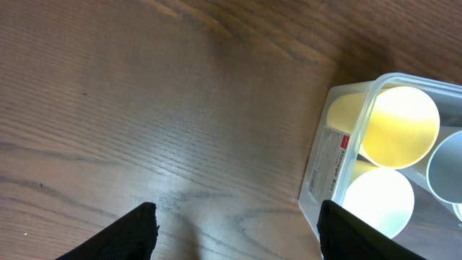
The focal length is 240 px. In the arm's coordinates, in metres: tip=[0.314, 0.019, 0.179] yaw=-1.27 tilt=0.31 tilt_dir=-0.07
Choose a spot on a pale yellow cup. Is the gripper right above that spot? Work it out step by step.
Pale yellow cup: at (403, 127)
Going straight down, the gripper lands at: (213, 132)
Gap right in the picture ≈ 0.186 m
Gap up in the picture ≈ 0.015 m
Picture right, in the arm's axes = (cos(yaw), sin(yaw)) = (cos(-1.27), sin(-1.27)) = (0.296, -0.955)
Picture up, in the arm's axes = (-sin(yaw), cos(yaw)) = (0.955, 0.296)
Move = gap right * picture right + gap up * picture up = 0.186 * (0.296, -0.955) + 0.015 * (0.955, 0.296) = (0.069, -0.173) m
New position = tip + move = (0.314, 0.019) + (0.069, -0.173) = (0.383, -0.154) m
Distance to move = sqrt(0.069^2 + (-0.173)^2) = 0.186 m
Lined up (within 0.02 m)? 0.186 >= 0.02, so no
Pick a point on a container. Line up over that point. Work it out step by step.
Container: at (430, 235)
Going straight down, the gripper lands at: (213, 132)
Gap right in the picture ≈ 0.317 m
Gap up in the picture ≈ -0.158 m
Picture right, in the arm's axes = (cos(yaw), sin(yaw)) = (cos(-1.27), sin(-1.27)) = (0.296, -0.955)
Picture up, in the arm's axes = (-sin(yaw), cos(yaw)) = (0.955, 0.296)
Move = gap right * picture right + gap up * picture up = 0.317 * (0.296, -0.955) + (-0.158) * (0.955, 0.296) = (-0.057, -0.350) m
New position = tip + move = (0.314, 0.019) + (-0.057, -0.350) = (0.257, -0.331) m
Distance to move = sqrt((-0.057)^2 + (-0.350)^2) = 0.355 m
Lined up to begin with (within 0.02 m)? 0.355 >= 0.02, so no
